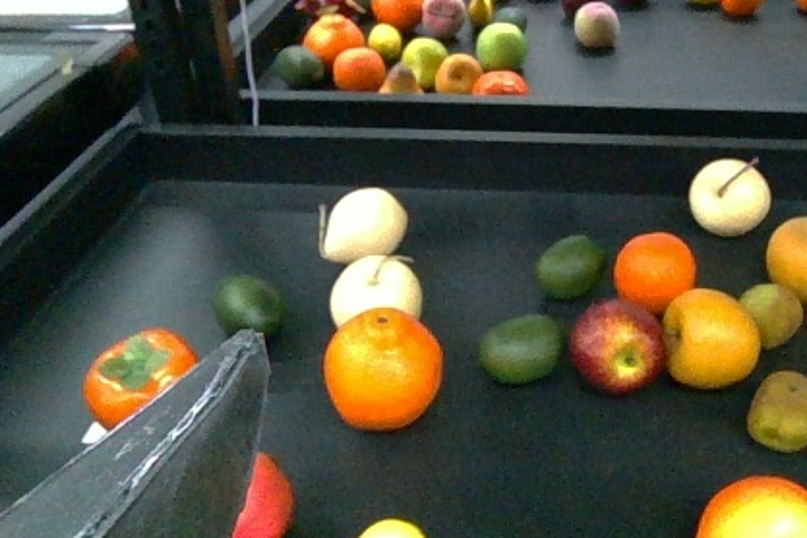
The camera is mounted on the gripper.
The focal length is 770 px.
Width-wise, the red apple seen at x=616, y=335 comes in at 0.08 m.
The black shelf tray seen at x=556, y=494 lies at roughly 0.60 m from the camera.
